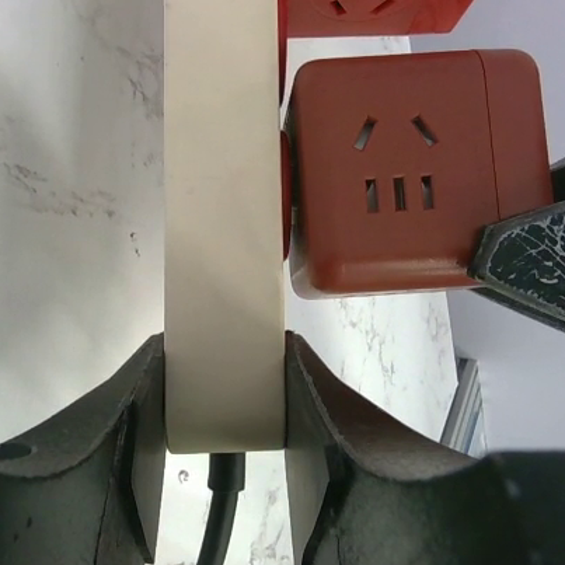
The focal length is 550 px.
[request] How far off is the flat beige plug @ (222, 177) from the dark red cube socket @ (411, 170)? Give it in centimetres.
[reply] about 4.3 cm
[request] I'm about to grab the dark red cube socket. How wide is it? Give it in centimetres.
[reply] about 5.8 cm
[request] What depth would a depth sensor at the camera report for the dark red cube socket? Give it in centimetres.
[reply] about 12.6 cm
